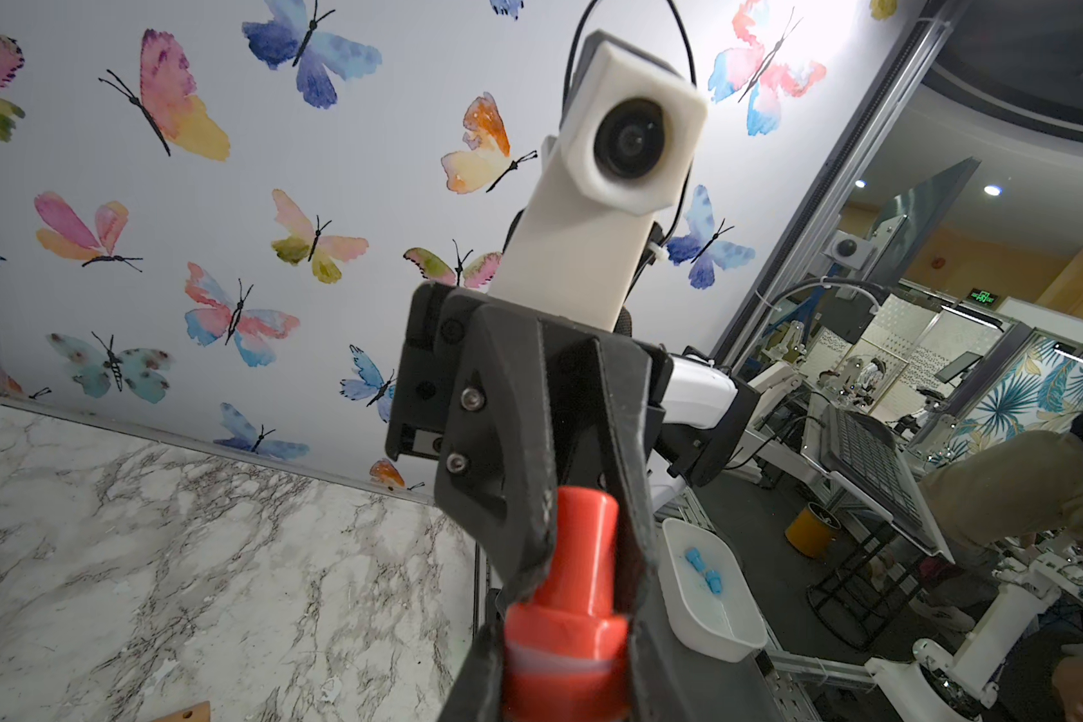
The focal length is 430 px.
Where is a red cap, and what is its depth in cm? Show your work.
Location: (568, 688)
Edge pixels: (509, 607), (612, 606)
Apparent span = sqrt((612 - 509)^2 + (607 - 606)^2) = 103 px
Actual span ≈ 1.9 cm
Distance from the camera = focal length * actual span / apparent span = 430 * 1.9 / 103 = 7.9 cm
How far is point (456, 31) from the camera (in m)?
0.495
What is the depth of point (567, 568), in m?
0.080
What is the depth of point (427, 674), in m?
0.517
